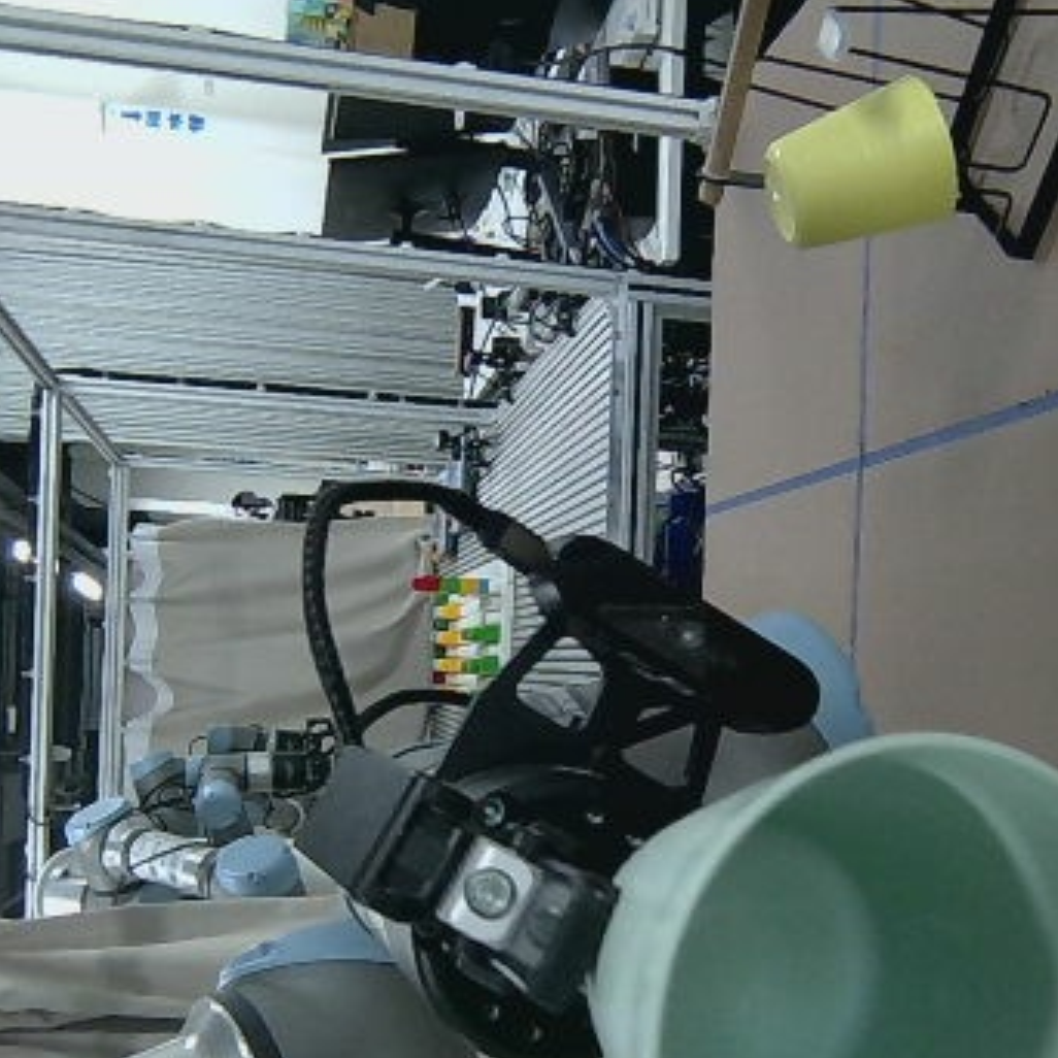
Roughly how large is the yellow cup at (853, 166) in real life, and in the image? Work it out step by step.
Actual size ~ 9.5 cm
Edge pixels: (769, 189), (951, 140)
Size in the image = sqrt((951 - 769)**2 + (189 - 140)**2) = 188 px
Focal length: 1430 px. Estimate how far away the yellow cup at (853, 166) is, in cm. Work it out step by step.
Distance from the camera = focal length * actual size / size in the image = 1430 * 9.5 / 188 = 72.3 cm
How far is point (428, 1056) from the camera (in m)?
0.617
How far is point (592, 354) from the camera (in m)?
2.201
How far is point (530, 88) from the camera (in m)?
1.340
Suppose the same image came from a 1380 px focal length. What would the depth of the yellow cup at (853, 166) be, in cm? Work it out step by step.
Distance from the camera = focal length * actual size / size in the image = 1380 * 9.5 / 188 = 69.7 cm
